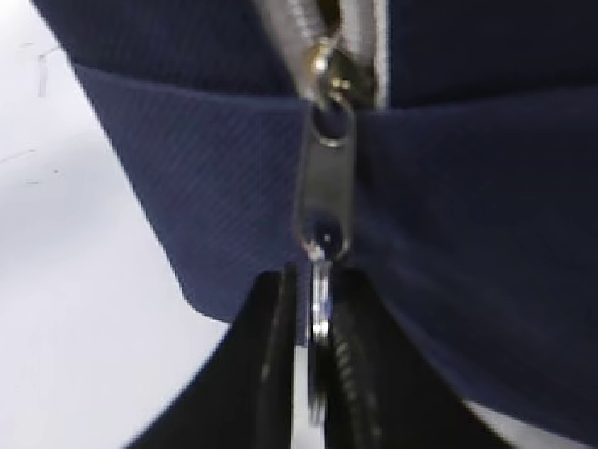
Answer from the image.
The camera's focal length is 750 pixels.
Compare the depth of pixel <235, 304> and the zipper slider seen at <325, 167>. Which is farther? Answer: pixel <235, 304>
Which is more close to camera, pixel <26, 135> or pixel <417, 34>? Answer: pixel <417, 34>
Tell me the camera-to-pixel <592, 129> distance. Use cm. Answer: 9.3
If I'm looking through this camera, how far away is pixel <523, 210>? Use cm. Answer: 10.6
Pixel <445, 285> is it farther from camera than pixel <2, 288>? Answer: no
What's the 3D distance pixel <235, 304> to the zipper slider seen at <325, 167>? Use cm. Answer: 7.1
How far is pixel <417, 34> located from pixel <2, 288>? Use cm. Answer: 19.2
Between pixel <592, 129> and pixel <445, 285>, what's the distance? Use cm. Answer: 4.1
